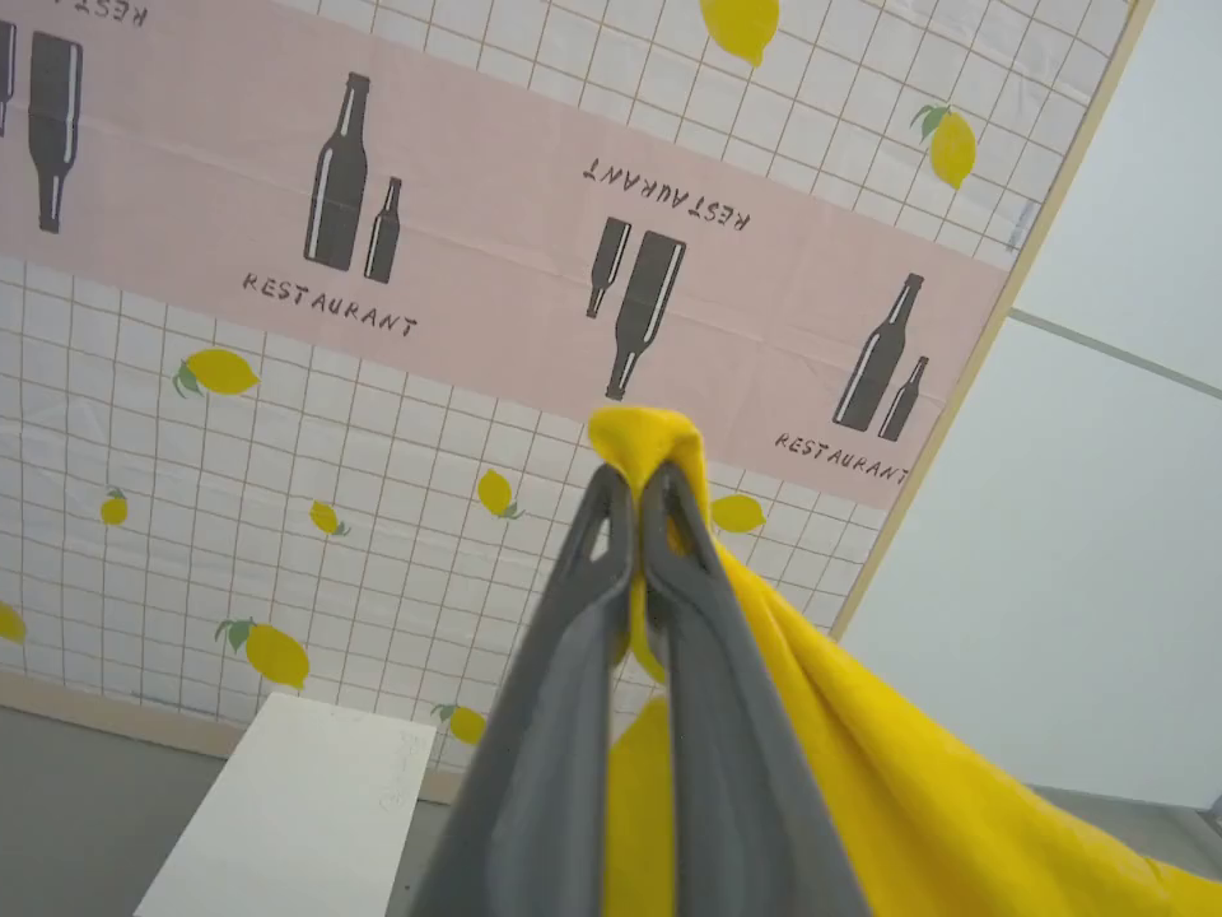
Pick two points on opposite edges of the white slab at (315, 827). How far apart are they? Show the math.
True size: about 22.2 cm
Endpoints: (203, 803), (403, 847)
Size in the image = sqrt((403 - 203)^2 + (847 - 803)^2) = 205 px
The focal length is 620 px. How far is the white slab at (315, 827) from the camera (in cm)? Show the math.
Depth = focal length * true size / size in the image = 620 * 22.2 / 205 = 67.1 cm
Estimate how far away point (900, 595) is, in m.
1.041
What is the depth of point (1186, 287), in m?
0.902
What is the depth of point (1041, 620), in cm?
108.5
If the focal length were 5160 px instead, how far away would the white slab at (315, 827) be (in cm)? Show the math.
Depth = focal length * true size / size in the image = 5160 * 22.2 / 205 = 558.8 cm
